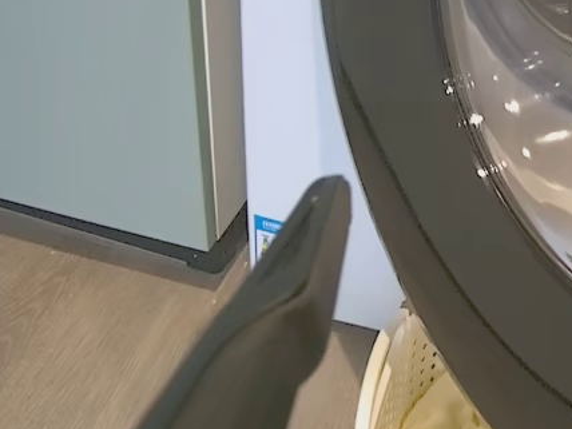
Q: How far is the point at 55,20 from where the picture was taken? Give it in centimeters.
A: 55.1 centimeters
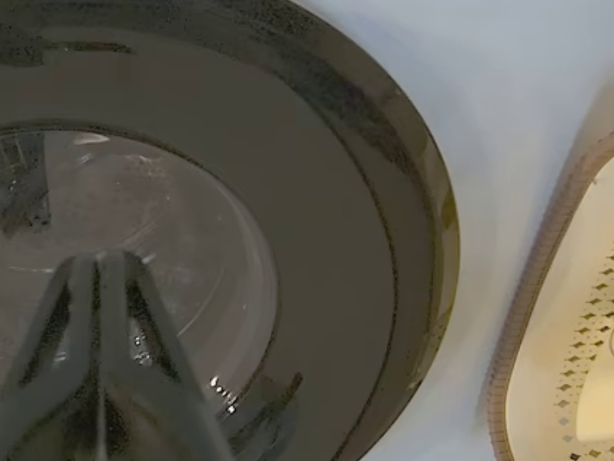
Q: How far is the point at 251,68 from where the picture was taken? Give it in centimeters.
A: 31.1 centimeters
